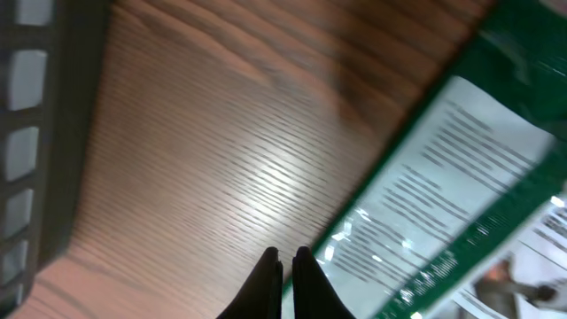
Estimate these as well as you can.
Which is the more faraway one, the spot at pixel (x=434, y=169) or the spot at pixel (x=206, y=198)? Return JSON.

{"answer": "spot at pixel (x=206, y=198)"}

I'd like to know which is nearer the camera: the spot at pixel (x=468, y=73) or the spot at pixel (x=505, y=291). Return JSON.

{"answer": "spot at pixel (x=468, y=73)"}

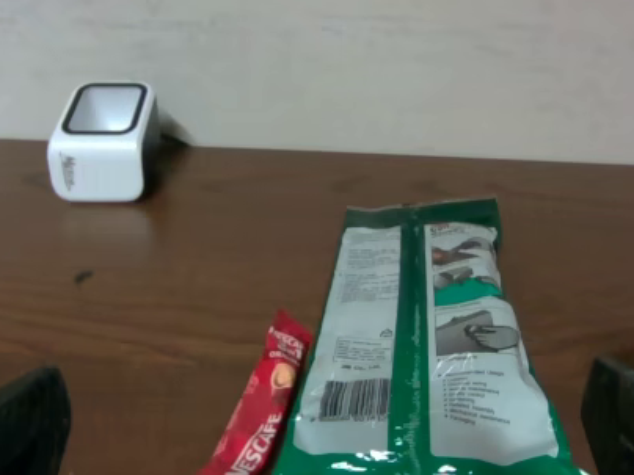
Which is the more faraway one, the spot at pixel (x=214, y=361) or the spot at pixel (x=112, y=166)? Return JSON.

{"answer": "spot at pixel (x=112, y=166)"}

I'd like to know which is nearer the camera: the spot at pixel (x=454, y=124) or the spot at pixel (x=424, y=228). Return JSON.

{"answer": "spot at pixel (x=424, y=228)"}

